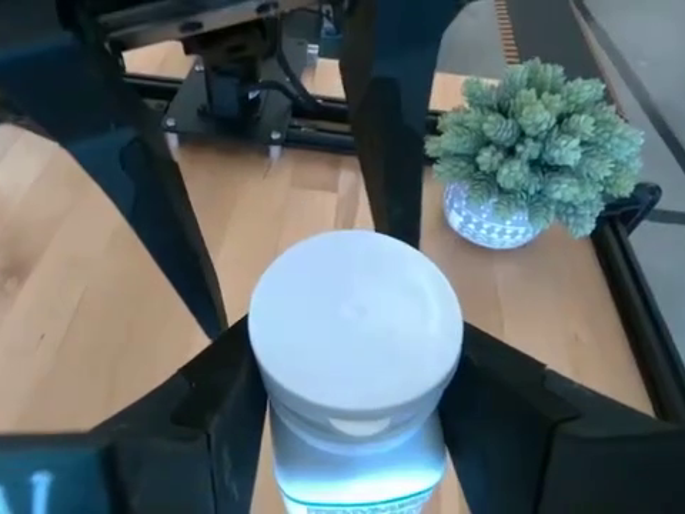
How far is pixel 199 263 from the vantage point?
0.395 feet

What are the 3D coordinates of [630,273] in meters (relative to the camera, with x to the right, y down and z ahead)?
(0.244, 0.014, 0.409)

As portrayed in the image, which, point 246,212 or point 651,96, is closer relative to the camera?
point 246,212

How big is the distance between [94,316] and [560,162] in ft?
1.156

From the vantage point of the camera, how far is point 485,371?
78 mm

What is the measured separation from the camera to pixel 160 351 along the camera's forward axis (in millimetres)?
318

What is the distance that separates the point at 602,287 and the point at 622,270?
0.022 meters

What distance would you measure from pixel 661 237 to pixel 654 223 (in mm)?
74

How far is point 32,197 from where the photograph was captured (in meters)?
0.390

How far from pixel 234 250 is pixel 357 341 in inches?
12.54

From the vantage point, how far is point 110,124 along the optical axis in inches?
3.80

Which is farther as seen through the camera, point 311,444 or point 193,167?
point 193,167

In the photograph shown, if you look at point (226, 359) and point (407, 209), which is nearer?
point (226, 359)

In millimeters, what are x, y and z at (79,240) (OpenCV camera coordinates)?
(-222, -14, 368)

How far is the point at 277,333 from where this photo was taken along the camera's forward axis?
0.267 feet

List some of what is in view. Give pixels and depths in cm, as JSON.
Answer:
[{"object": "white bottle", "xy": [356, 373], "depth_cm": 7.8}]

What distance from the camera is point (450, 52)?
247.1 centimetres

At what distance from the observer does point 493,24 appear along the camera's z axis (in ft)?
9.001
